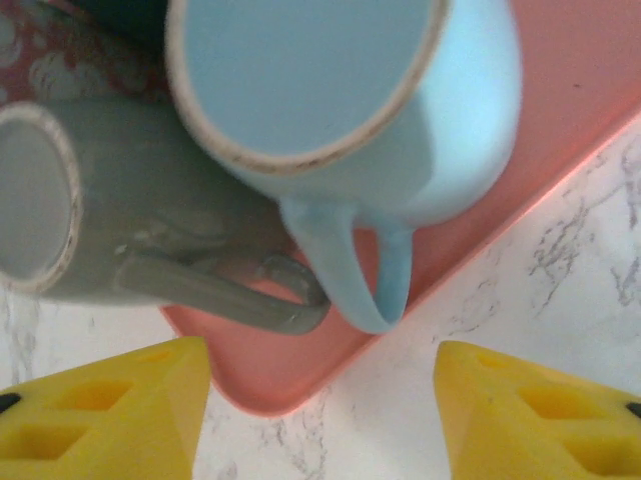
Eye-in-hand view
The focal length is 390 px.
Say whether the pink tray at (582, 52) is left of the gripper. no
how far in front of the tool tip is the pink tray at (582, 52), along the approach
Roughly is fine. 3 in
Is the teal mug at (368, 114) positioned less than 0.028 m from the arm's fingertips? no
